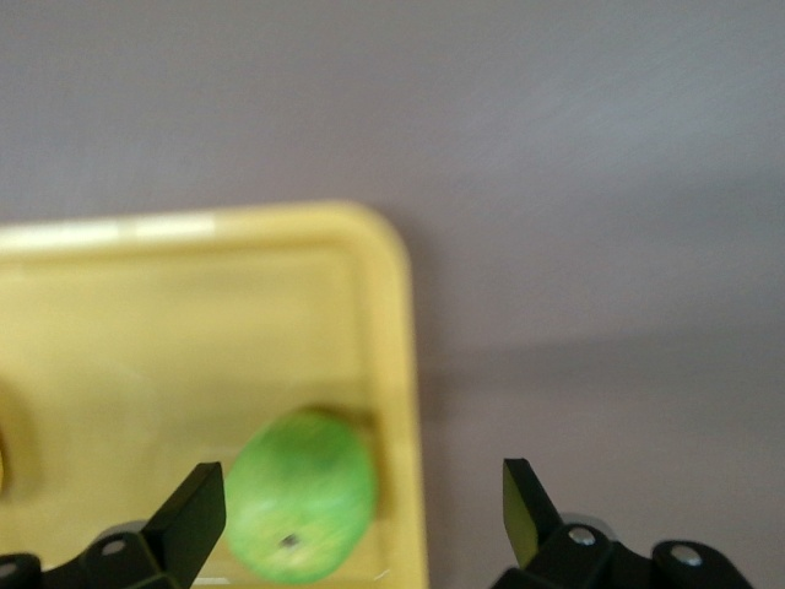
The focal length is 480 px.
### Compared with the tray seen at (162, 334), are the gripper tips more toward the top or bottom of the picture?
Bottom

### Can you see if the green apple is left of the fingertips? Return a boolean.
True

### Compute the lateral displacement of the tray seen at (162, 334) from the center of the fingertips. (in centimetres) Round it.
left by 12

